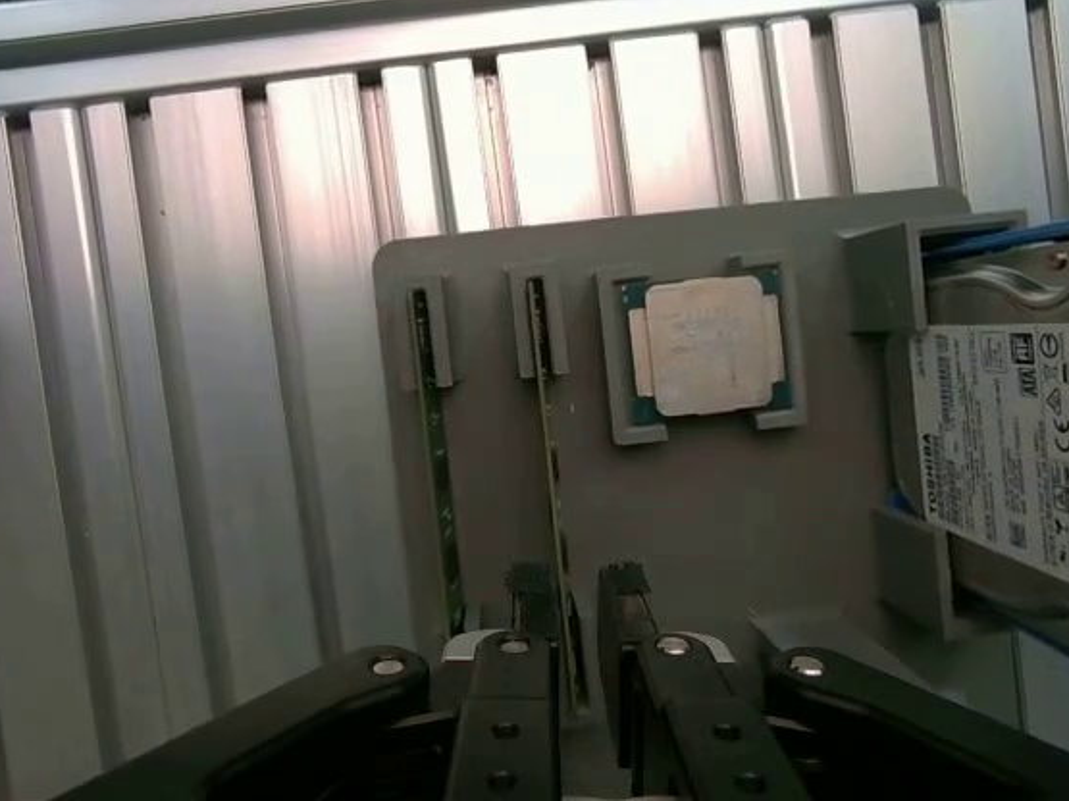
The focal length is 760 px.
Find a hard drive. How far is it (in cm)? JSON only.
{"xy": [1019, 395], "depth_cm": 18.8}
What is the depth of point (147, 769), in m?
0.077
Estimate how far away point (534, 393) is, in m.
0.255
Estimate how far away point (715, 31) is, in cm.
26.7
